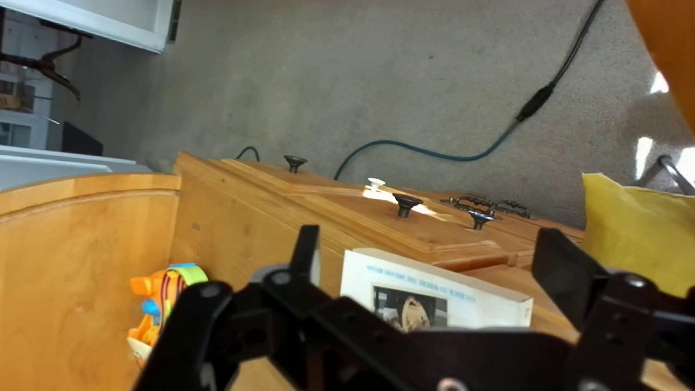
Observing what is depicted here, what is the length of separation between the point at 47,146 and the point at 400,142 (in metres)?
6.413

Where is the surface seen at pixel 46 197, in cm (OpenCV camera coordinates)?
(-30.1, 0.0, 39.5)

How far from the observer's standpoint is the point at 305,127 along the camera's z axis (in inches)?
61.37

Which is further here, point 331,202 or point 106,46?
point 106,46

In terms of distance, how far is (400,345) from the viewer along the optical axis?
0.265 ft

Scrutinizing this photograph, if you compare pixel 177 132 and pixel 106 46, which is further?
pixel 106 46

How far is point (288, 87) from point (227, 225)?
1.363 meters

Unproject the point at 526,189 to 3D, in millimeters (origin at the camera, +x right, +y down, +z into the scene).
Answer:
(407, -16, 922)

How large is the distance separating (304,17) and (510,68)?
0.953m

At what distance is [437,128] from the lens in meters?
1.115

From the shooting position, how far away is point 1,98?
5.342 meters

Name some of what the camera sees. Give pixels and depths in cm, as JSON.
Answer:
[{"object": "wooden panel", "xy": [71, 271], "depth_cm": 42.8}]

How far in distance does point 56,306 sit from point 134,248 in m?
0.093

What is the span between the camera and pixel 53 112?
5.601 meters

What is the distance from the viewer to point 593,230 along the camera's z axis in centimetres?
40.6

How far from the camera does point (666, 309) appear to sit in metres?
0.110

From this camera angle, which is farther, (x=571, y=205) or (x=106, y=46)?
(x=106, y=46)

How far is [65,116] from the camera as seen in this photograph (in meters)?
5.465
